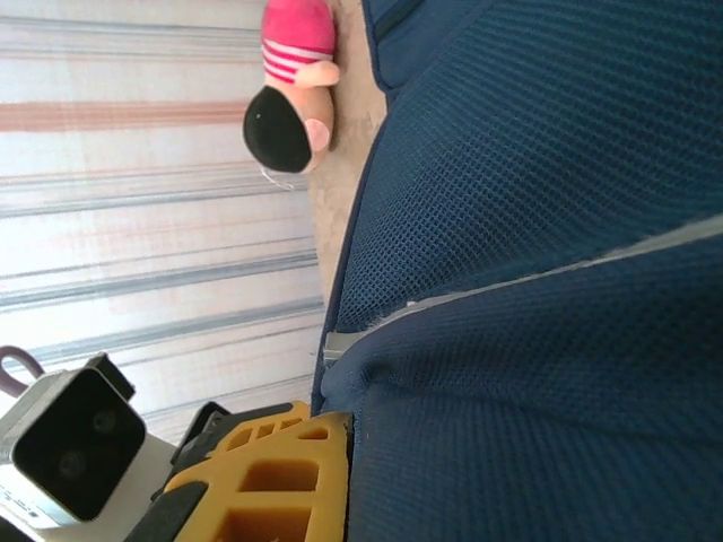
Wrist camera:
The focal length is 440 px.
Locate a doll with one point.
x=294, y=90
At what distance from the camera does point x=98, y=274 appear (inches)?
22.8 inches.
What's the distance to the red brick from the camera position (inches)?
No red brick in view.
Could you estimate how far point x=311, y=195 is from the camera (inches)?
23.8 inches.
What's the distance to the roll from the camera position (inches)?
Not found.
